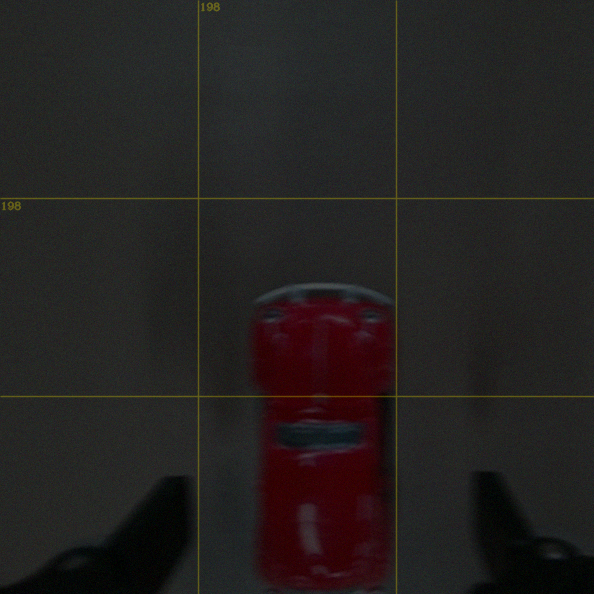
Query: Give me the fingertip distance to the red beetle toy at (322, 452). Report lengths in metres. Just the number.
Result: 0.030
